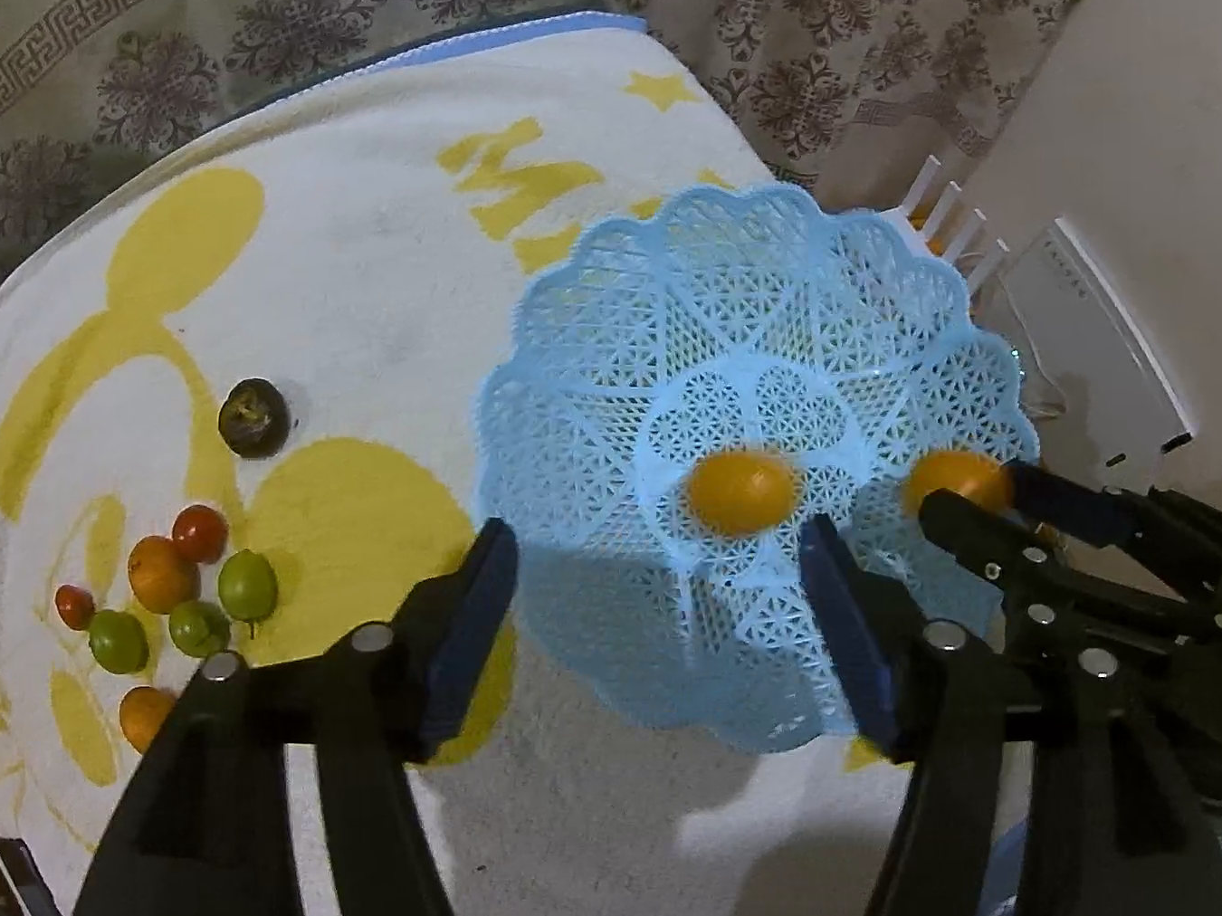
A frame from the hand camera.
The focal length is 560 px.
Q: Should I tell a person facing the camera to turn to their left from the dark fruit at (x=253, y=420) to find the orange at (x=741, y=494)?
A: yes
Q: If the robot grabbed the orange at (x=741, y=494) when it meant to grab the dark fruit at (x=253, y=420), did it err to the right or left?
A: right
